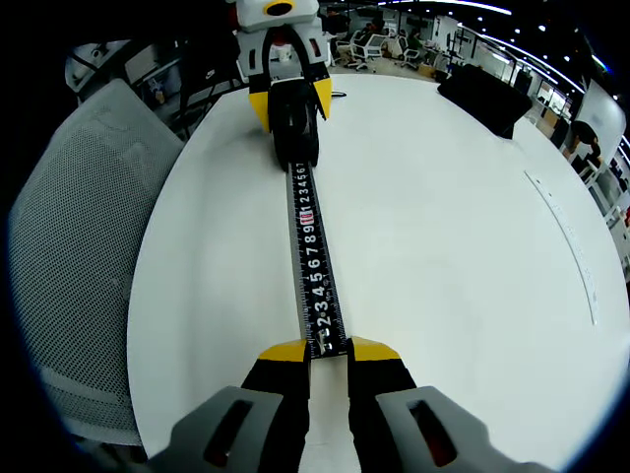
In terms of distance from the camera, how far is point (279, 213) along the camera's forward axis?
7.22 inches

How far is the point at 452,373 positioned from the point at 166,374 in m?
0.221

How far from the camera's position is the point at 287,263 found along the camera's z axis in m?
0.158

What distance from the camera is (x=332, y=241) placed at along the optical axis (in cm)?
16.6

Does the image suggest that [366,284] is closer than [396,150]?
Yes

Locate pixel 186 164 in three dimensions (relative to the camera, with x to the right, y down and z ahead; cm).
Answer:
(-19.9, -11.5, 24.4)

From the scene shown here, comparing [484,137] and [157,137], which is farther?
[484,137]

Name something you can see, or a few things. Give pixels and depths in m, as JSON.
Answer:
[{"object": "blade", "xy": [313, 247], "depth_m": 0.146}]

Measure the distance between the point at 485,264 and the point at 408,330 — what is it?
0.101m

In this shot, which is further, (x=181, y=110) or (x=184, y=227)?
(x=181, y=110)

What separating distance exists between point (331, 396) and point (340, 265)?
95 millimetres

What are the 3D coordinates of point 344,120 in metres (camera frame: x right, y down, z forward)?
(0.033, -0.180, 0.272)

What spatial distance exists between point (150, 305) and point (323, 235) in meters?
0.174

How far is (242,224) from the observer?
179 millimetres

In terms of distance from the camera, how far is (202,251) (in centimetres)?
16.6

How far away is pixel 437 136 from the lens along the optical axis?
25.5 centimetres

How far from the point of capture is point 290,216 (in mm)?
173

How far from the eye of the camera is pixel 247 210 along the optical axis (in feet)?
0.614
